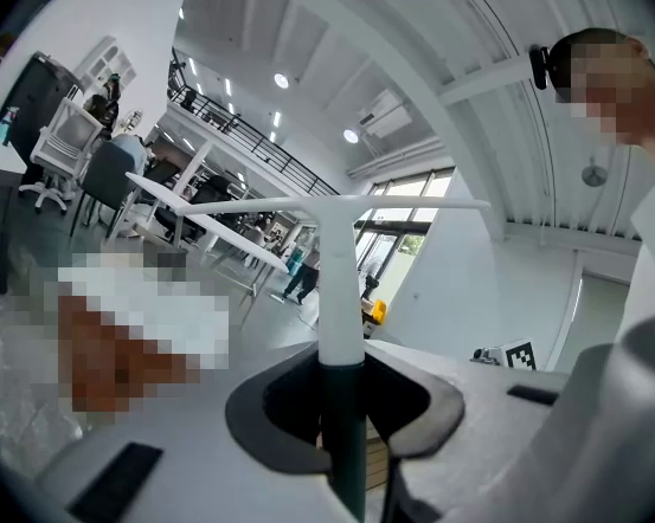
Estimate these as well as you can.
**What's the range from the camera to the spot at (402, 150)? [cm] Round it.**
~418 centimeters

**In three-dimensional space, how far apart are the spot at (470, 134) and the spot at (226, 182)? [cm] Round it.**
~259 centimeters

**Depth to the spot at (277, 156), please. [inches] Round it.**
~221 inches

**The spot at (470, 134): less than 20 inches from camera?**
no

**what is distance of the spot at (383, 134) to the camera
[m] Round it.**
~4.38 meters

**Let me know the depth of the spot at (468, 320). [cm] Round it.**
~177 centimeters

